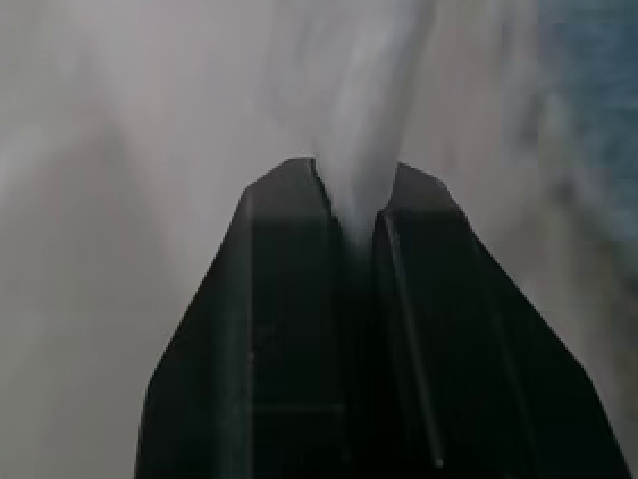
The camera is separated from the spot at pixel (459, 223) by 78 mm.
From the spot at pixel (416, 323) to the spot at pixel (586, 409) it is 13 mm.
The range from the camera to the spot at pixel (416, 323) is 69 mm.
A string stretched from the spot at pixel (498, 334) to the spot at pixel (468, 275) would measure 6 mm.
distance from the spot at pixel (459, 223) to the spot at pixel (157, 398) is roughly 30 mm
The camera sees the spot at pixel (294, 368) at a depth of 63 mm.
In camera coordinates, the spot at pixel (468, 275) has a depth of 73 mm.
